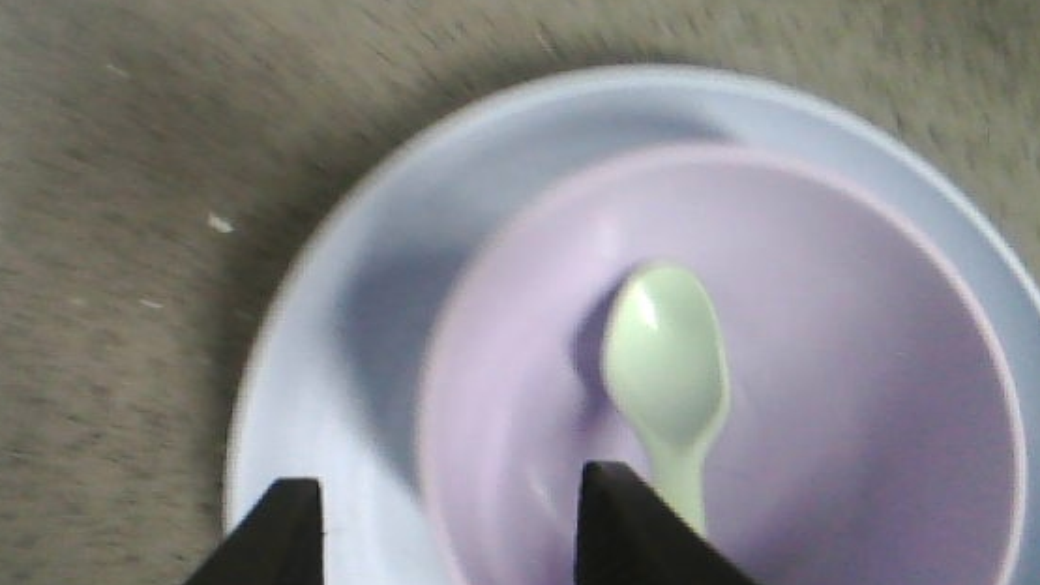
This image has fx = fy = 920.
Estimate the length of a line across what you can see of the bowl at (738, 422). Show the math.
Actual span ≈ 14.1 cm
Edges: (416, 445), (1014, 403)
Span in pixels = √((1014 - 416)² + (445 - 403)²) = 599 px
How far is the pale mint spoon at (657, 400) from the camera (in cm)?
24.0
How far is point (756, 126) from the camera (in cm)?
25.2
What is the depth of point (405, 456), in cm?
24.1
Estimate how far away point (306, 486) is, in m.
0.111
